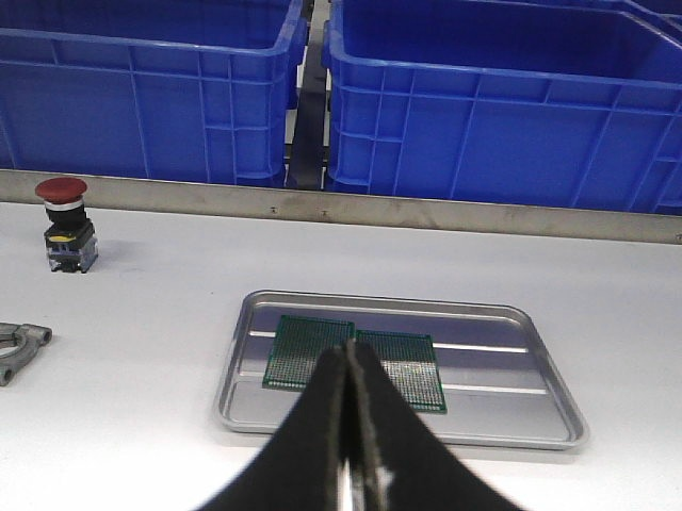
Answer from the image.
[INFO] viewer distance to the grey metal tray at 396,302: 17.6 in
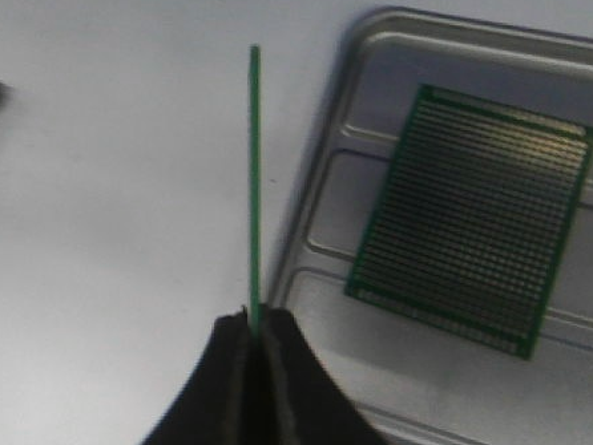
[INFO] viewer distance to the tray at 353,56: 9.5 in
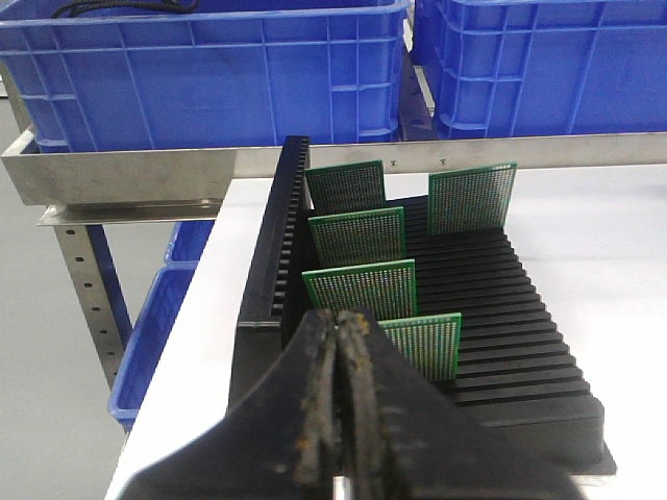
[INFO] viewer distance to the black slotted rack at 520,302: 13.1 in
